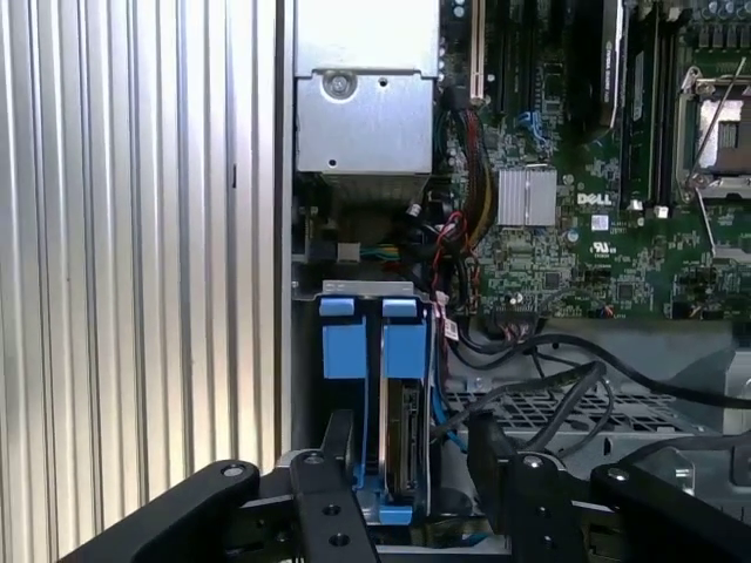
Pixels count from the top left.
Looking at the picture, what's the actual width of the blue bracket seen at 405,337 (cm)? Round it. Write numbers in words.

Two centimetres

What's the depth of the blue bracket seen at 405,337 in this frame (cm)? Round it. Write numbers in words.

Twenty-three centimetres

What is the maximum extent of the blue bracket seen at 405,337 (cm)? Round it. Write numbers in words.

Four centimetres

